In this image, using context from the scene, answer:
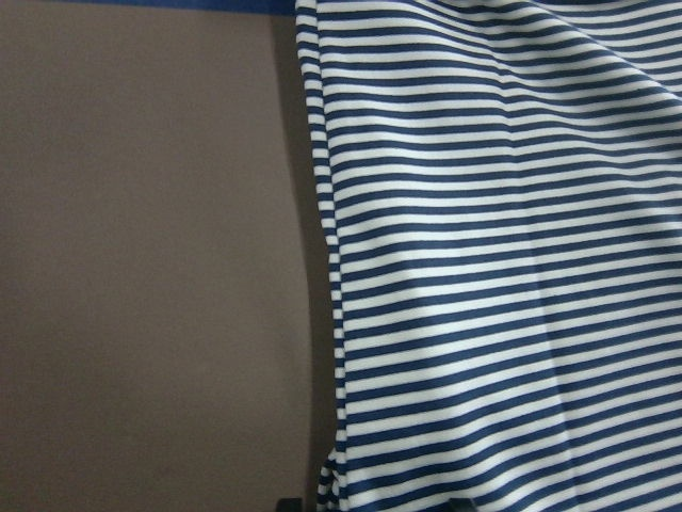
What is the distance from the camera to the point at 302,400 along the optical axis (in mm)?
163

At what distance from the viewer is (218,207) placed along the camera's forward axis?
0.17m

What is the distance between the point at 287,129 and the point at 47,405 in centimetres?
12.0

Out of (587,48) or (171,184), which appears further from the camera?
(587,48)

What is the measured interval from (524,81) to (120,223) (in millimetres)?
166

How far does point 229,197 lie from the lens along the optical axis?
0.17m

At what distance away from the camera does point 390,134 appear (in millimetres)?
182

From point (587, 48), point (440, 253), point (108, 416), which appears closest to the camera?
point (108, 416)

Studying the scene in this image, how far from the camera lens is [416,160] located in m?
0.18

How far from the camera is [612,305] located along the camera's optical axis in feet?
0.63

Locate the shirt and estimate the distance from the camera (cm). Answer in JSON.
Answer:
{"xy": [480, 267], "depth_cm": 18.4}

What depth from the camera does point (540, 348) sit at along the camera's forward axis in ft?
0.60

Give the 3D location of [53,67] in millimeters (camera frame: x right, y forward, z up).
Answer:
(-101, 173, 67)

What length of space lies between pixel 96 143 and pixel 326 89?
83 millimetres

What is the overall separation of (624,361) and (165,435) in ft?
0.55

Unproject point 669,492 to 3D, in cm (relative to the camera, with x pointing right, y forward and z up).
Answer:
(12.0, 18.0, -8.5)

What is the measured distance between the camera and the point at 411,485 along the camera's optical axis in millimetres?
162

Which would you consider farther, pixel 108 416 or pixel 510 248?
pixel 510 248
